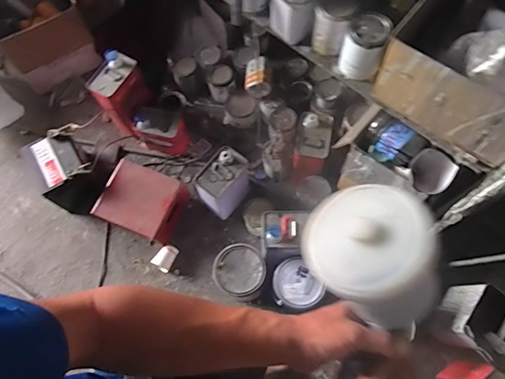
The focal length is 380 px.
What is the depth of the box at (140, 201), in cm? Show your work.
Edges: (106, 184), (181, 217)
Physical size ≈ 30.1 cm
Apparent size = √((181 - 106)² + (217 - 184)²) = 82 px
Depth = focal length · physical size / apparent size = 380 · 30.1 / 82 = 139.5 cm
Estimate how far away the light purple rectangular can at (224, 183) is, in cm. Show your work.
Edges: (245, 157), (205, 204)
Physical size ≈ 22.0 cm
Apparent size = √((245 - 205)² + (204 - 157)²) = 62 px
Depth = focal length · physical size / apparent size = 380 · 22.0 / 62 = 134.8 cm
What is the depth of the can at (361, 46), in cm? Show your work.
Edges: (375, 12), (353, 80)
Physical size ≈ 18.6 cm
Apparent size = √((375 - 353)² + (80 - 12)²) = 71 px
Depth = focal length · physical size / apparent size = 380 · 18.6 / 71 = 99.5 cm
